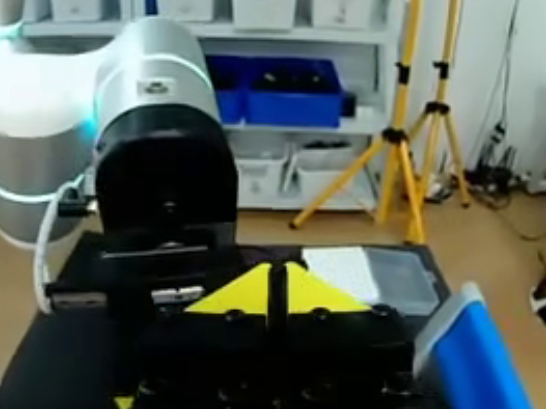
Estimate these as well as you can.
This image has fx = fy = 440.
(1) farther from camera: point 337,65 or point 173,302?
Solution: Point 337,65.
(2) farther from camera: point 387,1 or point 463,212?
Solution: Point 463,212.
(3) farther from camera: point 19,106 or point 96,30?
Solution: Point 96,30.
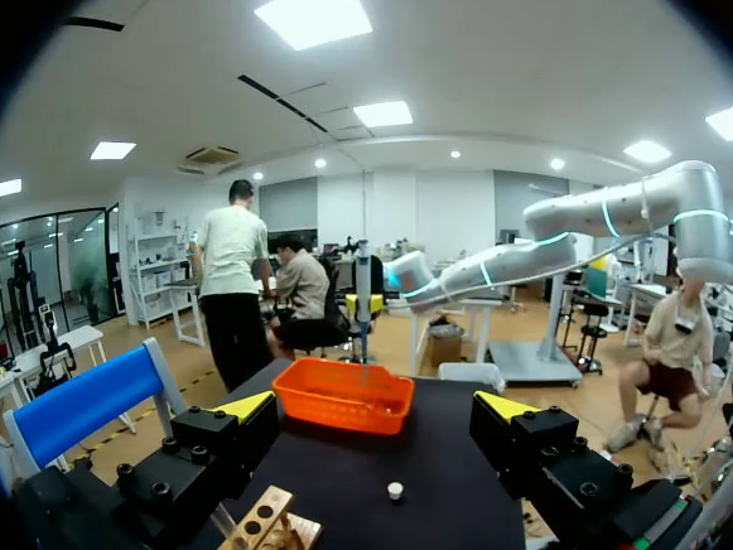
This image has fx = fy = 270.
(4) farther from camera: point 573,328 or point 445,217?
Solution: Point 445,217.
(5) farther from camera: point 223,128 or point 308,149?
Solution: Point 308,149.
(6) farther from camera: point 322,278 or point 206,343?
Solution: Point 206,343.
